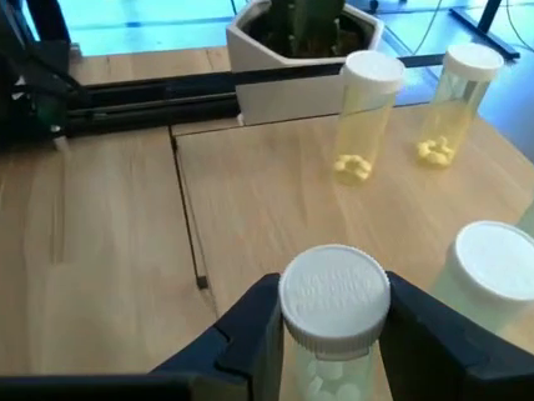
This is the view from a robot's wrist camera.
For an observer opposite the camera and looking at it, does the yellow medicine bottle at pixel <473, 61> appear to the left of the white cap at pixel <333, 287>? Yes
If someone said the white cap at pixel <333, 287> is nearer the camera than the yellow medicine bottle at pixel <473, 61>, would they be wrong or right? Right
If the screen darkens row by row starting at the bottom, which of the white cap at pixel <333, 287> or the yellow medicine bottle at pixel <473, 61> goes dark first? The white cap
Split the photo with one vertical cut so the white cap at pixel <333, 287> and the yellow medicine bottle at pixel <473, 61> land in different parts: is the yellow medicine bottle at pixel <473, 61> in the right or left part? Right
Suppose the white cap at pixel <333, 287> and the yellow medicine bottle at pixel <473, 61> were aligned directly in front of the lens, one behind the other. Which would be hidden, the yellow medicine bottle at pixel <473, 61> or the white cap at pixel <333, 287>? The yellow medicine bottle
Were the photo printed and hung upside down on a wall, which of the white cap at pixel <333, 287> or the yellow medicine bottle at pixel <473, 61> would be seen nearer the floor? The yellow medicine bottle
